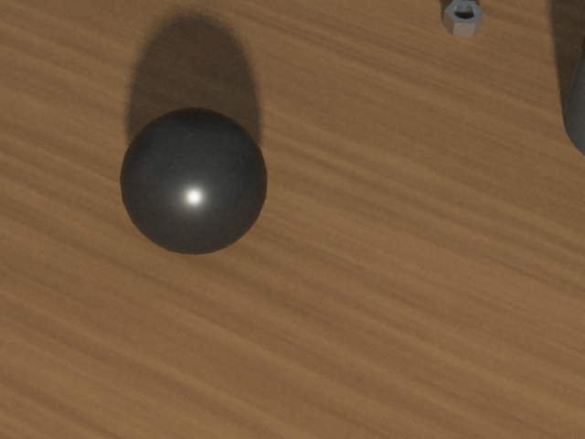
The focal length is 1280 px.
Operator: Out of the ball near (193, 181) and the nut near (460, 13), which one is the farther away?
Robot: the nut
Operator: Out of the spot at pixel (37, 1) and the spot at pixel (195, 161), which one is the farther away?
Robot: the spot at pixel (37, 1)
Operator: Tell me how far into the scene the spot at pixel (186, 241) sits, measured from the camera. (Unit: inches) No need to be exact.
Robot: 19 inches
Operator: Guess how far the spot at pixel (154, 230) is from the lens. (Unit: inches) No need to be exact.
Robot: 19 inches
Operator: quick q: the spot at pixel (239, 225) under 7.9 inches from the cam?
Robot: nope
Operator: Tell me the distance from the camera to the spot at pixel (579, 107). (Unit: inches) No need to be exact.
Robot: 21 inches
Operator: What's the range from the camera to the spot at pixel (543, 214)? (Unit: inches) No need to be exact.
Robot: 21 inches
